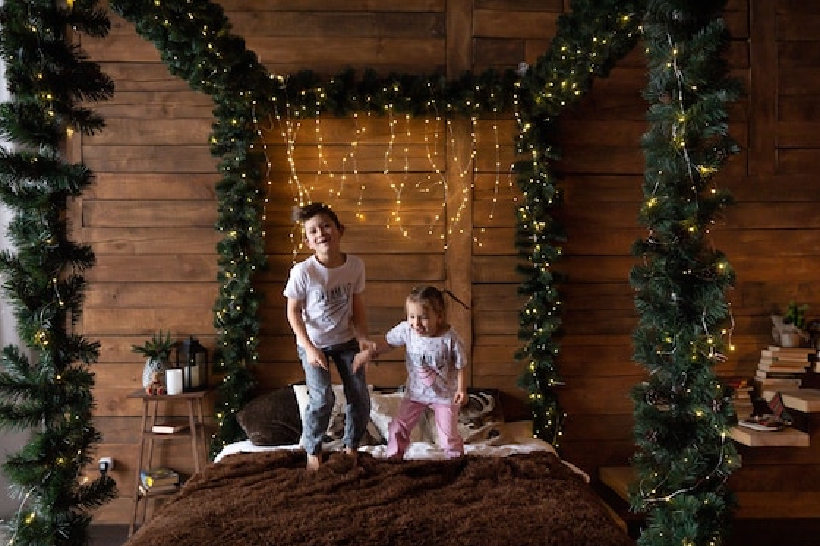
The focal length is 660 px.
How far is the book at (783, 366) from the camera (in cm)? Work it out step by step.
Opposite edges: (757, 365), (807, 368)
Actual span: about 31.7 cm
Apparent span = sqrt((807 - 757)^2 + (368 - 365)^2) = 50 px
Depth = focal length * actual span / apparent span = 660 * 31.7 / 50 = 418.4 cm
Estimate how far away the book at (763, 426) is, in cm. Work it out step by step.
Opposite edges: (738, 422), (781, 429)
Actual span: about 24.9 cm
Apparent span = sqrt((781 - 738)^2 + (429 - 422)^2) = 44 px
Depth = focal length * actual span / apparent span = 660 * 24.9 / 44 = 373.5 cm
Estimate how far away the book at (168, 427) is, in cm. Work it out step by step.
Opposite edges: (151, 429), (189, 424)
Actual span: about 23.7 cm
Apparent span = sqrt((189 - 151)^2 + (429 - 424)^2) = 38 px
Depth = focal length * actual span / apparent span = 660 * 23.7 / 38 = 411.6 cm
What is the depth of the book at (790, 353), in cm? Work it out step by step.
Opposite edges: (761, 350), (813, 354)
Actual span: about 32.5 cm
Apparent span = sqrt((813 - 761)^2 + (354 - 350)^2) = 52 px
Depth = focal length * actual span / apparent span = 660 * 32.5 / 52 = 412.5 cm
